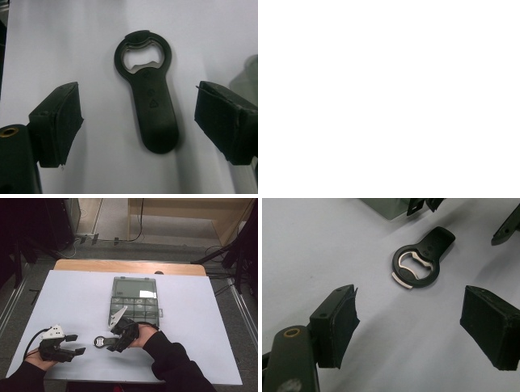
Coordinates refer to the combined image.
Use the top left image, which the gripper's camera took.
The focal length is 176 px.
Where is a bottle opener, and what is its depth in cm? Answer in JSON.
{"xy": [149, 100], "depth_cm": 12.9}
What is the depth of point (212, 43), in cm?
14.3
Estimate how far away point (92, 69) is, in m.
0.154
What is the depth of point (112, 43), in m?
0.158
